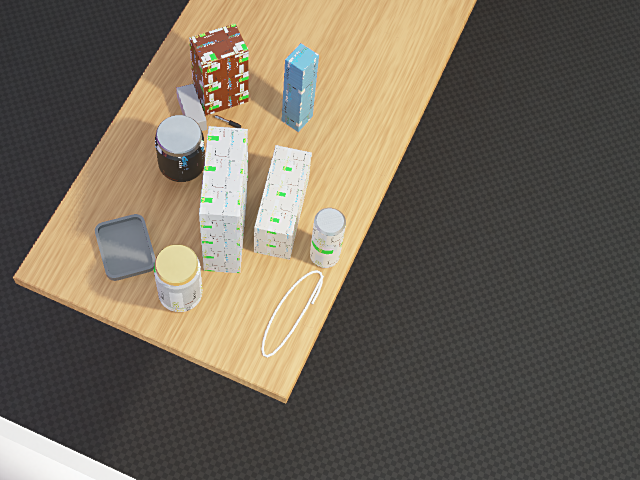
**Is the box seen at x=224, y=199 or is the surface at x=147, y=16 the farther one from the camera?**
the surface at x=147, y=16

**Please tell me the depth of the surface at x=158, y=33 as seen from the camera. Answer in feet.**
about 9.1 feet

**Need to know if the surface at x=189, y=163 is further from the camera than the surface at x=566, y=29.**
no

